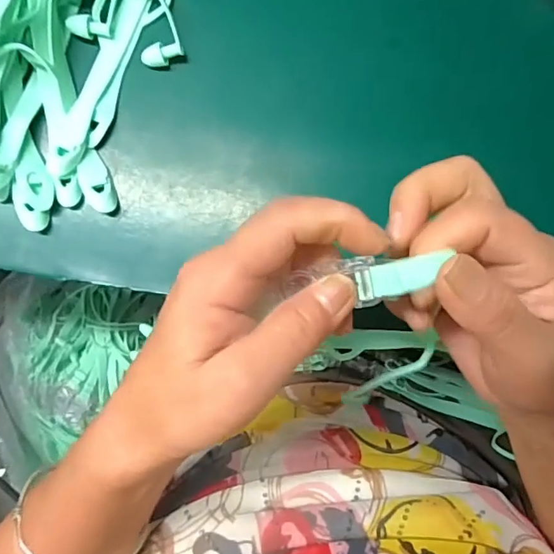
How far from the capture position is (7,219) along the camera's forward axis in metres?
0.290

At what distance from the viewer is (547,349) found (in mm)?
170

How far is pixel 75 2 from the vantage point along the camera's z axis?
0.955 feet

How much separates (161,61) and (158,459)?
21.7 cm

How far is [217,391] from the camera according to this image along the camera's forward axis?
0.545 feet

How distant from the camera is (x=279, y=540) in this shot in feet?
0.826

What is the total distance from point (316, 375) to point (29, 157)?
0.256m

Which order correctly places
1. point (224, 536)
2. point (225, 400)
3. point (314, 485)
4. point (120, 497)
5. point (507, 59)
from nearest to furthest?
point (225, 400), point (120, 497), point (224, 536), point (314, 485), point (507, 59)

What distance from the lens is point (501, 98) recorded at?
333 mm

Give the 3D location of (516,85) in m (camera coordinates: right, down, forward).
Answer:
(0.161, -0.126, 0.327)

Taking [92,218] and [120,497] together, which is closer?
[120,497]

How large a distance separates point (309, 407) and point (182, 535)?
0.129m

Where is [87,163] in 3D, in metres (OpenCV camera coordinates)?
(-0.105, -0.062, 0.287)

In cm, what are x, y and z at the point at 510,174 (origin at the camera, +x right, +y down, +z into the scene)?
(16.9, -7.3, 34.9)

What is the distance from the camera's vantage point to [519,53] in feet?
1.042

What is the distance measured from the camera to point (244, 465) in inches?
13.22

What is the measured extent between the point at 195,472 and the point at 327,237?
0.260 meters

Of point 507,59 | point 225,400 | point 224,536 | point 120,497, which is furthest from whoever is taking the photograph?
point 507,59

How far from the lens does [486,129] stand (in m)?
0.345

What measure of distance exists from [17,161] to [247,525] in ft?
0.773

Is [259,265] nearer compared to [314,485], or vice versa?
[259,265]

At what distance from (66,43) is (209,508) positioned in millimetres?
277

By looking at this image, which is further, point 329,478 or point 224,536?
point 329,478
